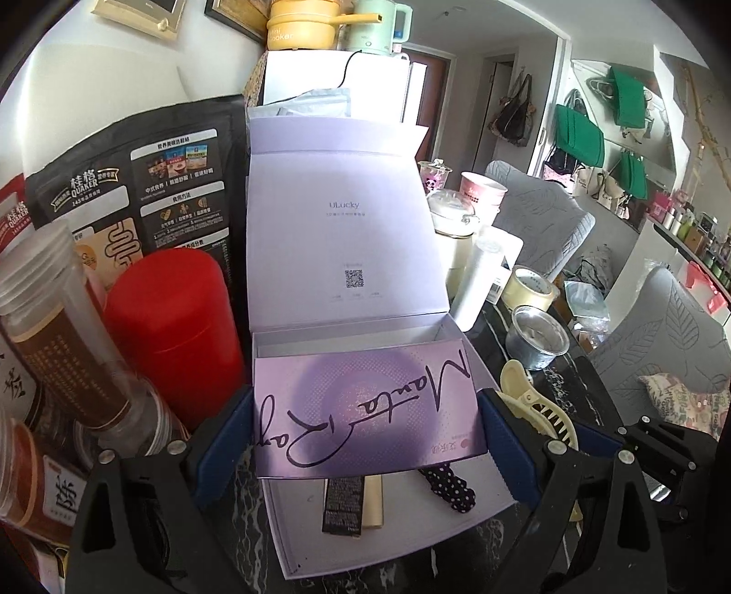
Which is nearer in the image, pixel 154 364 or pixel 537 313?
pixel 154 364

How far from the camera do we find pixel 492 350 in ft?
1.20

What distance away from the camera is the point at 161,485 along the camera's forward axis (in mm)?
49

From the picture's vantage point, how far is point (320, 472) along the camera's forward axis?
0.09 metres

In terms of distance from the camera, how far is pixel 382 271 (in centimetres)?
30.4

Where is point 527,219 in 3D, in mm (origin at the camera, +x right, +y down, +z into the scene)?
(432, -238, 625)

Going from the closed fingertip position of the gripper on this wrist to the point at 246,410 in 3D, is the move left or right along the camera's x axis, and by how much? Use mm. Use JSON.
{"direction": "left", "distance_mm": 44}

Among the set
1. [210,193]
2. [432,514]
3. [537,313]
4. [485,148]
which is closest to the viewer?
[432,514]

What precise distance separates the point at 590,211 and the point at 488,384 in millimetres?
2285

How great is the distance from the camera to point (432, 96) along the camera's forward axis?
2818 mm

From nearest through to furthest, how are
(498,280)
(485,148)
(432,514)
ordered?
1. (432,514)
2. (498,280)
3. (485,148)

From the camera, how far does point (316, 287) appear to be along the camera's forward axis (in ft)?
0.93

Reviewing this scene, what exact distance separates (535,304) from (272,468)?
464 millimetres

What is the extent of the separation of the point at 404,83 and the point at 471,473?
989mm

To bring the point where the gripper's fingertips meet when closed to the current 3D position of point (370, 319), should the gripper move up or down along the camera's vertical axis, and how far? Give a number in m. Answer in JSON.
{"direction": "up", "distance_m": 0.025}

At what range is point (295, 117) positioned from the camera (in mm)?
260

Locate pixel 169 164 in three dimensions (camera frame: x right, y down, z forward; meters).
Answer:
(-0.175, -0.130, 0.182)

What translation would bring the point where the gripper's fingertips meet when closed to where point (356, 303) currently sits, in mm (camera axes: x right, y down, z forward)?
(-8, -41, 160)

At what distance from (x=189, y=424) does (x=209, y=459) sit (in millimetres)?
183

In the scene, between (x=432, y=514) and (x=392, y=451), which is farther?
(x=432, y=514)

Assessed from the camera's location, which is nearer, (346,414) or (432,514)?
(346,414)

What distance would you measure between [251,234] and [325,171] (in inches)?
4.78

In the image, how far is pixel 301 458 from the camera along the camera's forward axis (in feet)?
0.29

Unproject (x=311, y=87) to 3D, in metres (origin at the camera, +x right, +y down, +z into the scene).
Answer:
(-0.159, -0.676, 0.644)

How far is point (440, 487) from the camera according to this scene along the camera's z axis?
7.95 inches

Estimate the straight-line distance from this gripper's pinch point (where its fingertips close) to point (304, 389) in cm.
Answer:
3.7

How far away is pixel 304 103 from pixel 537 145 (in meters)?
1.74
